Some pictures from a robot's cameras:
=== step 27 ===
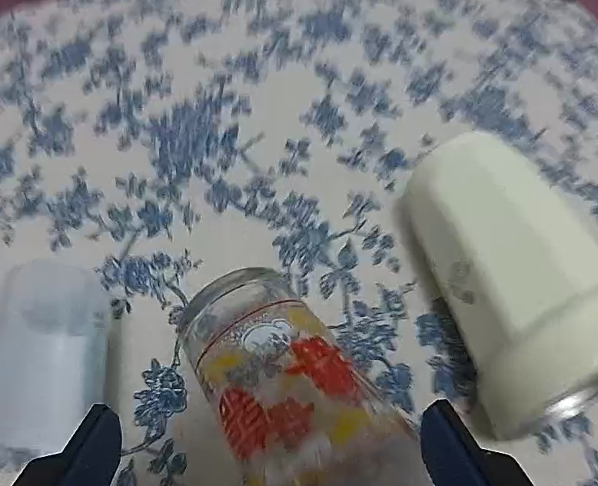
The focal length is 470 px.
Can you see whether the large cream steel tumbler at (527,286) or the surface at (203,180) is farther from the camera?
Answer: The surface at (203,180).
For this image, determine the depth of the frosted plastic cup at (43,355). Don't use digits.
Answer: One hundred sixty-four millimetres.
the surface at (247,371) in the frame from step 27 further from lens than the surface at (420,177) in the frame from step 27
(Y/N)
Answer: N.
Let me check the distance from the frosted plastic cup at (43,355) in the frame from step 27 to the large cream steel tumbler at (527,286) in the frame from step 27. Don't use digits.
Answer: One hundred ninety-three millimetres.
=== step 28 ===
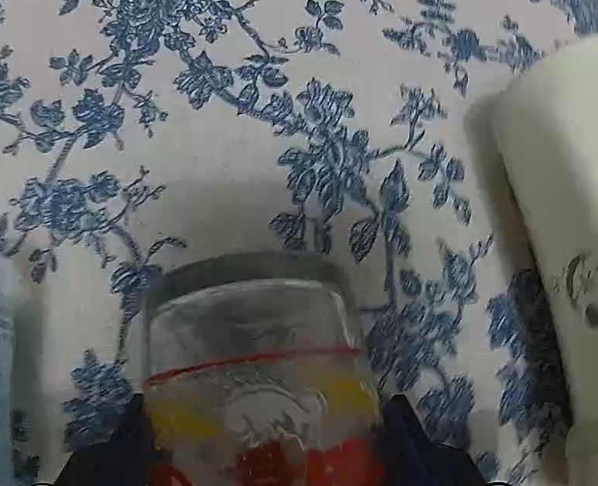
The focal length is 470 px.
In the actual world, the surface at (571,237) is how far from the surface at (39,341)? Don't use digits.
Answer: One hundred sixty-four millimetres.
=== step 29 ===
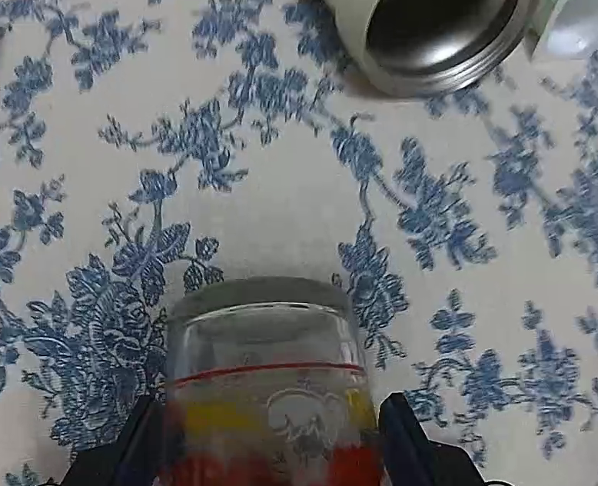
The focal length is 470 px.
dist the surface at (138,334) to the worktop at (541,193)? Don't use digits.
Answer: One hundred eighty-five millimetres.
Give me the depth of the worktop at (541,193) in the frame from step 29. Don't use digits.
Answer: Two hundred two millimetres.
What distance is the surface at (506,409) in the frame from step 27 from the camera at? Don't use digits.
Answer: One hundred sixty-four millimetres.
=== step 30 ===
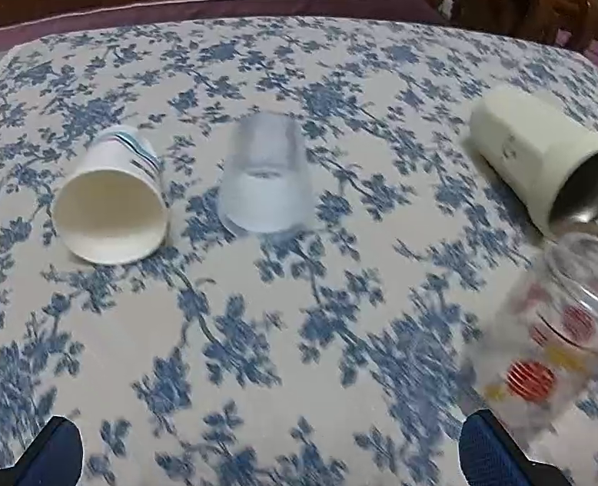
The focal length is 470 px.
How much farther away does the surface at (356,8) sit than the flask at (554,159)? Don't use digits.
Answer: Eight hundred six millimetres.
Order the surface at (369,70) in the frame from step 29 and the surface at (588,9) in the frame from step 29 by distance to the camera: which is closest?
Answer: The surface at (369,70) in the frame from step 29.
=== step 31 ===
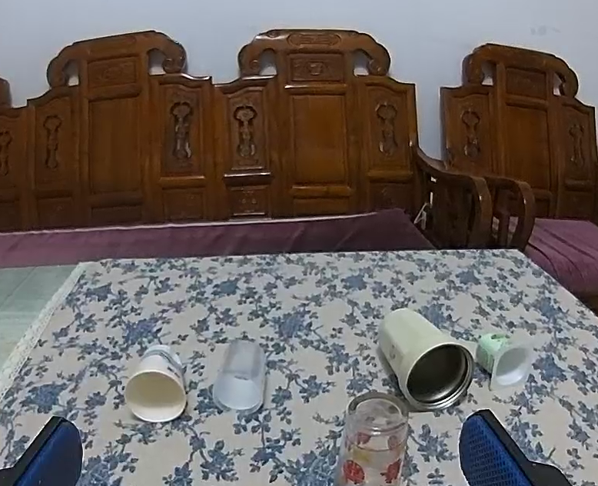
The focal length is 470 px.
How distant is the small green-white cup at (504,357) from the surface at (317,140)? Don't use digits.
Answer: One thousand one hundred eighty millimetres.
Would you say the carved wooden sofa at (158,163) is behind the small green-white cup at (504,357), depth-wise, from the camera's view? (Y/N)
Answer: Y.
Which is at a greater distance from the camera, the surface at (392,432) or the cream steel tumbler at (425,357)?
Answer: The cream steel tumbler at (425,357).
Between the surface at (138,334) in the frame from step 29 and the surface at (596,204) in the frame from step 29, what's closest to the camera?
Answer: The surface at (138,334) in the frame from step 29.
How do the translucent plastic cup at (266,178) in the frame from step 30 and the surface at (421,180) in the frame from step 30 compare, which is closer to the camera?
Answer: The translucent plastic cup at (266,178) in the frame from step 30.
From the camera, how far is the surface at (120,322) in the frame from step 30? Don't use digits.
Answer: Two hundred fifty-four millimetres.
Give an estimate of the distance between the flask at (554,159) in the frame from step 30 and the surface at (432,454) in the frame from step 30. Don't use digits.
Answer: Two hundred eleven millimetres.
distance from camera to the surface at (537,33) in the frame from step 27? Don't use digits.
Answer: Four hundred sixty millimetres.
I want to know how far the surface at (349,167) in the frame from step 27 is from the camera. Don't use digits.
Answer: Two hundred ninety-seven millimetres.
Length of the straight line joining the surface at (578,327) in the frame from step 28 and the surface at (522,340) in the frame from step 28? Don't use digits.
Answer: Thirty-eight millimetres.
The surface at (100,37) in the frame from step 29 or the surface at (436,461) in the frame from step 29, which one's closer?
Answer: The surface at (436,461) in the frame from step 29.
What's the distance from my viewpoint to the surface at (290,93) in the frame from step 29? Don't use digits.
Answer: Two hundred two millimetres.
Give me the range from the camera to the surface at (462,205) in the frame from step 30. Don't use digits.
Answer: Three hundred fifty-three millimetres.
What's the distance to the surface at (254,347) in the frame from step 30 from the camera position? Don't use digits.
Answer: Two hundred forty-nine millimetres.
